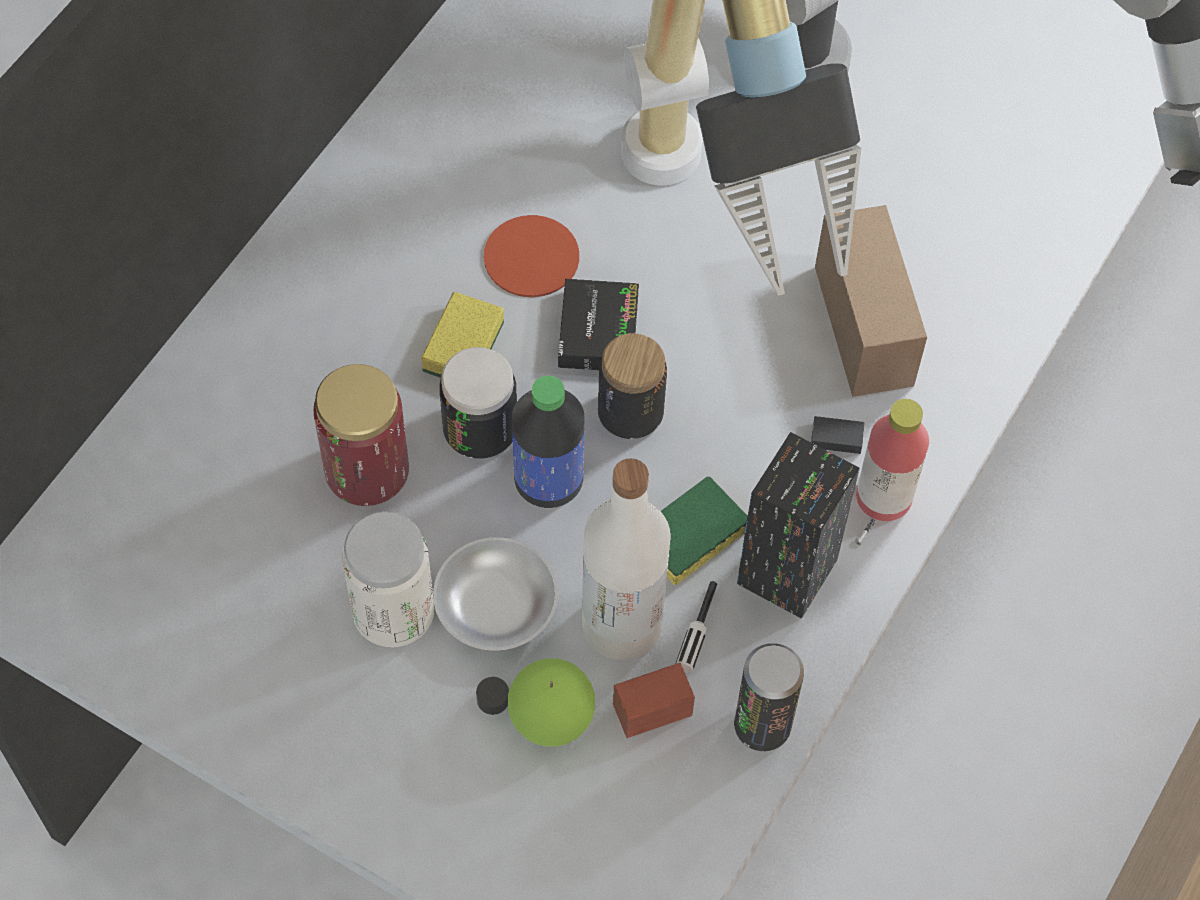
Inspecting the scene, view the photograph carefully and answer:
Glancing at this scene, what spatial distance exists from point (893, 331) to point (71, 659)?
84.0 cm

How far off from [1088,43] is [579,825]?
1053 millimetres

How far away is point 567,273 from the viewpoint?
93.52 inches

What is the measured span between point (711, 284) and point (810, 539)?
41.1 centimetres

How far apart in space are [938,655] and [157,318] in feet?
3.65

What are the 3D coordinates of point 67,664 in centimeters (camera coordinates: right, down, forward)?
(-49.7, 20.0, 216.5)

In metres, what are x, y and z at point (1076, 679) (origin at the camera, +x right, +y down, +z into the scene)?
(0.590, 0.284, 2.873)

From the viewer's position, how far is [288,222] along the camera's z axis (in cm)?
240.5

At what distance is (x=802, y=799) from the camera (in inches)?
109.94

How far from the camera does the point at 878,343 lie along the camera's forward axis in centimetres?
223.3

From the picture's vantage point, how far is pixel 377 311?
235.5 cm

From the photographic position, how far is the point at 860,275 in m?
2.27

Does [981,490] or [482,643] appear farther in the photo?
[981,490]

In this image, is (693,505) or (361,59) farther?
(361,59)

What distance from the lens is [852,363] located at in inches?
90.14

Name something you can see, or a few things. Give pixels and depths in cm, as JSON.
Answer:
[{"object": "block", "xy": [653, 700], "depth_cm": 210.5}, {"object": "bottle", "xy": [548, 444], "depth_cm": 214.4}]

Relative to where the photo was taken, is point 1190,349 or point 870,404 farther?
point 1190,349

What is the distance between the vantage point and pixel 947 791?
9.188 feet
